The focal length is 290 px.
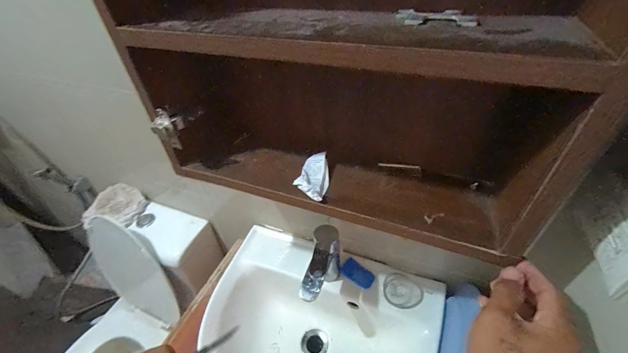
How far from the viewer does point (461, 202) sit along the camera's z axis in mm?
380

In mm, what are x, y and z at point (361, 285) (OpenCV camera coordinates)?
(105, 240, 624)

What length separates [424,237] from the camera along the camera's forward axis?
345mm

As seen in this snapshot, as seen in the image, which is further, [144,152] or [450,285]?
[144,152]

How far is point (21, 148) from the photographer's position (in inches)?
39.73

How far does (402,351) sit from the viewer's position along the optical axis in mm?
576

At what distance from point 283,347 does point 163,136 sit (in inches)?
20.71

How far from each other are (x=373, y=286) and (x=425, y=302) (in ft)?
0.362

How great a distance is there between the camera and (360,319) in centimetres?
66.4

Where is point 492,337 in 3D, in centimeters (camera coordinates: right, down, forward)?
(16.2, 14.6, 25.8)

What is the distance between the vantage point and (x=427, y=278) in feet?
1.985

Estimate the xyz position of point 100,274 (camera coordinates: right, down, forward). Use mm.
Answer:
(-997, 459, 1329)

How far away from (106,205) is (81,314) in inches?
26.24

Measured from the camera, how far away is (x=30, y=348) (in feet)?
3.361

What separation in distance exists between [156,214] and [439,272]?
793 millimetres

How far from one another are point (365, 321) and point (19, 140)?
4.152 feet

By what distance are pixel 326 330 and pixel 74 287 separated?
112.2 cm

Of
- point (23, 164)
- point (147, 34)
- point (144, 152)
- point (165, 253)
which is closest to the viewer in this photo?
point (147, 34)

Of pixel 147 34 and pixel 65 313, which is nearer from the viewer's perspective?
pixel 147 34

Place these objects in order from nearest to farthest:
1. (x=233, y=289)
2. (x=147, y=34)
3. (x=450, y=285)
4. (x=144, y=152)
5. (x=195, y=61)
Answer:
(x=147, y=34) < (x=195, y=61) < (x=450, y=285) < (x=233, y=289) < (x=144, y=152)

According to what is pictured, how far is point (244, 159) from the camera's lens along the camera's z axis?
0.470 m

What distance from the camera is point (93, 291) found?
3.974ft

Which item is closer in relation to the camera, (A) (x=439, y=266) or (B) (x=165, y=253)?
(A) (x=439, y=266)
